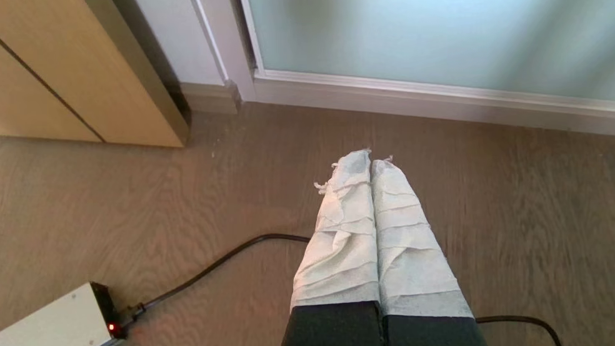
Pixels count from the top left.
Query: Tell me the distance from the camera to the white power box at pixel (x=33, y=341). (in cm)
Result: 61.5cm
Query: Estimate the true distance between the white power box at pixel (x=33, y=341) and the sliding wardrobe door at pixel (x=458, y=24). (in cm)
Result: 80.2cm
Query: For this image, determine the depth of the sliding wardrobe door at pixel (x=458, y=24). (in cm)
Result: 61.2cm
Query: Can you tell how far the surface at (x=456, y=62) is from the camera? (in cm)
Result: 68.7cm
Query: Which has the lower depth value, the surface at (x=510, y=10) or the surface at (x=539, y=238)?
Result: the surface at (x=510, y=10)
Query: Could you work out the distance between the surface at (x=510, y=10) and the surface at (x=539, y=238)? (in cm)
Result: 39.5cm
